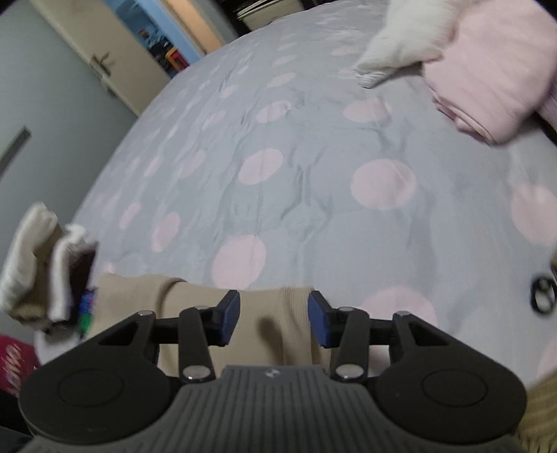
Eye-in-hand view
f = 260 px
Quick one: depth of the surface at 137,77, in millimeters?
1814
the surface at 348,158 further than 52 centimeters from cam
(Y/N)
N
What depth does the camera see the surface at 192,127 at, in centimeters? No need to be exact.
58
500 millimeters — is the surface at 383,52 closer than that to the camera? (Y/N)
Y
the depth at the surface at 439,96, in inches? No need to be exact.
9
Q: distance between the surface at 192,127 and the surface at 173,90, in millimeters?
625
